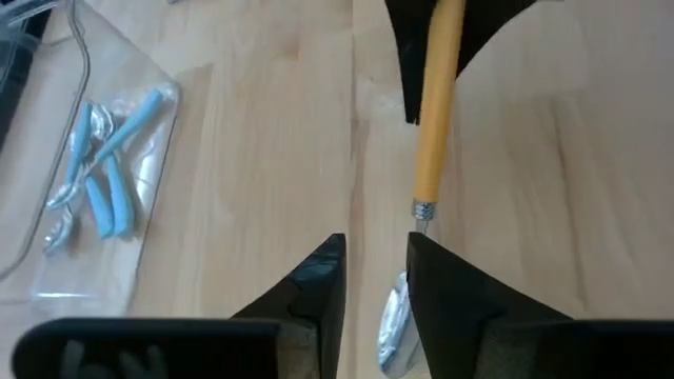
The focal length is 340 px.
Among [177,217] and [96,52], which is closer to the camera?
[177,217]

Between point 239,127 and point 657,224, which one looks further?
point 239,127

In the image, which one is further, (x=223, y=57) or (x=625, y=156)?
(x=223, y=57)

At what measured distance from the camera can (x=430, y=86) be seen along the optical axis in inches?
5.10

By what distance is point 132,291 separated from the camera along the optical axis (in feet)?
0.91

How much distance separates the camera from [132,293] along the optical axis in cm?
27.6

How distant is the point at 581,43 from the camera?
0.643 ft

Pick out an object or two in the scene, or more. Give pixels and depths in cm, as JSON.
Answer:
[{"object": "bowl", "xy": [393, 322], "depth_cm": 19.0}]

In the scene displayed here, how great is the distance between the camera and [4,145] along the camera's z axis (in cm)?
44.5

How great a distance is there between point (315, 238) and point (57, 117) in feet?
1.31

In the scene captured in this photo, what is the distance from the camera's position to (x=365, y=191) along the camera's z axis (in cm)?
22.1

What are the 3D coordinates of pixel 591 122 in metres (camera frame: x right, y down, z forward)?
(0.135, -0.038, 0.181)

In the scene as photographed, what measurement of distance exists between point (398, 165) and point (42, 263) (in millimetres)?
364

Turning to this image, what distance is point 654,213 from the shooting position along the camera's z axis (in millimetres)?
160

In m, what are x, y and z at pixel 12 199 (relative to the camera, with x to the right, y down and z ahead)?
(-0.385, 0.008, 0.397)

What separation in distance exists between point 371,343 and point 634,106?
18.9 cm

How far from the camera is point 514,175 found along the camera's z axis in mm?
189
